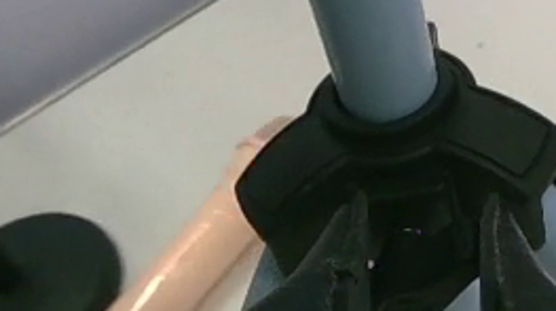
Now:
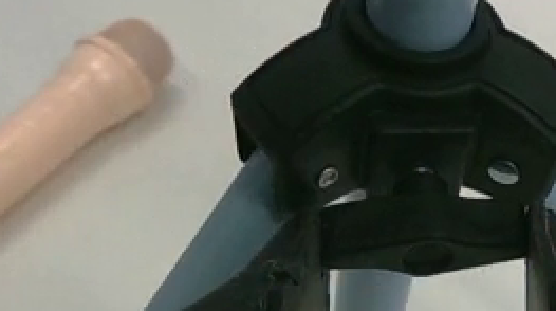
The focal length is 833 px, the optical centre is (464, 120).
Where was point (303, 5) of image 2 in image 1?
hidden
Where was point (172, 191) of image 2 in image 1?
hidden
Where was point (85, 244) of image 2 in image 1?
out of view
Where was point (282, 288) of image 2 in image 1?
on the gripper
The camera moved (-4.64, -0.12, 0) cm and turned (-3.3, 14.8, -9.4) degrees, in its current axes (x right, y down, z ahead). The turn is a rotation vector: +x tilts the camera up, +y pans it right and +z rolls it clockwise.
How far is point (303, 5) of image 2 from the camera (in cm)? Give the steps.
Match in image 1: hidden, so can't triangulate
Estimated depth ≈ 54.8 cm
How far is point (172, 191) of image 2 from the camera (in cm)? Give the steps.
Match in image 1: hidden, so can't triangulate
Estimated depth ≈ 43.4 cm
